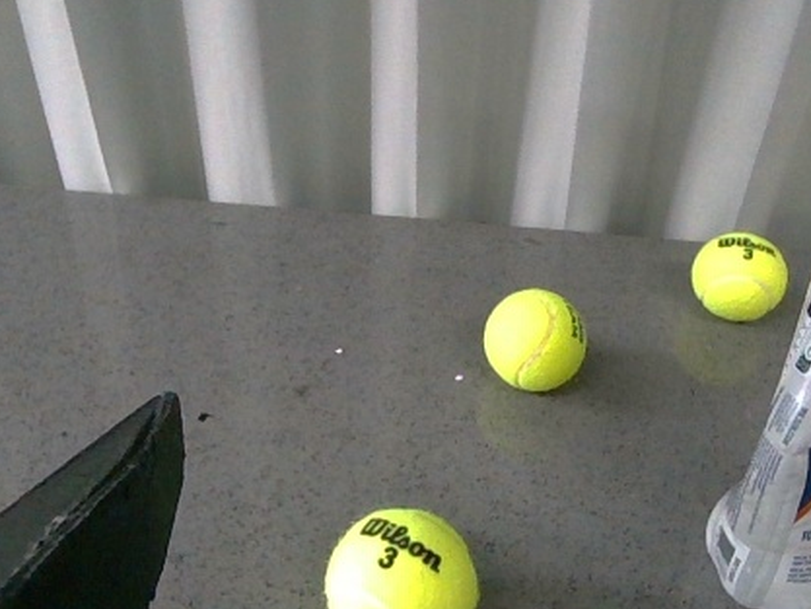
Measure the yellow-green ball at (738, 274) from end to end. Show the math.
Real size ≈ 6.7 cm
Opposite edges: (707, 243), (772, 308)
Size in the image = √((772 - 707)² + (308 - 243)²) = 92 px
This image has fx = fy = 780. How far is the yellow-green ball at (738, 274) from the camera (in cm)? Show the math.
Distance = focal length × real size / size in the image = 780 × 6.7 / 92 = 56.8 cm
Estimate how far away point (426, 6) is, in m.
0.611
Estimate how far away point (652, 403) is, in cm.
51.7
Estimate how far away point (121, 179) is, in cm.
73.1
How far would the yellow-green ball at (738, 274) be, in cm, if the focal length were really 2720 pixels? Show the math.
Distance = focal length × real size / size in the image = 2720 × 6.7 / 92 = 198.1 cm
